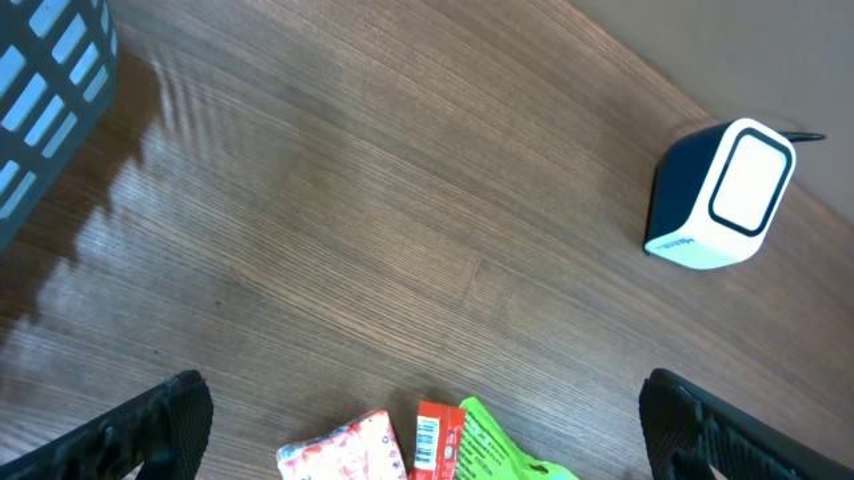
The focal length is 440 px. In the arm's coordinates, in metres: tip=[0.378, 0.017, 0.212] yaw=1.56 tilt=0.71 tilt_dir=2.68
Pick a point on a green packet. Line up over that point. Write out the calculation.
Green packet: at (490, 459)
Spot straight below the gripper: (316, 338)
Error right in the picture ≈ 0.125 m
Error up in the picture ≈ -0.087 m
Picture right, in the arm's axes = (cos(yaw), sin(yaw)) = (cos(1.56), sin(1.56)) = (0.011, 1.000)
Picture up, in the arm's axes = (-sin(yaw), cos(yaw)) = (-1.000, 0.011)
Move = error right · picture right + error up · picture up = 0.125 · (0.011, 1.000) + (-0.087) · (-1.000, 0.011) = (0.088, 0.124) m
New position = tip + move = (0.378, 0.017) + (0.088, 0.124) = (0.466, 0.141) m
Length of the move = √(0.088² + 0.124²) = 0.152 m
Lined up already (within 0.02 m)? 0.152 ≥ 0.02, so no
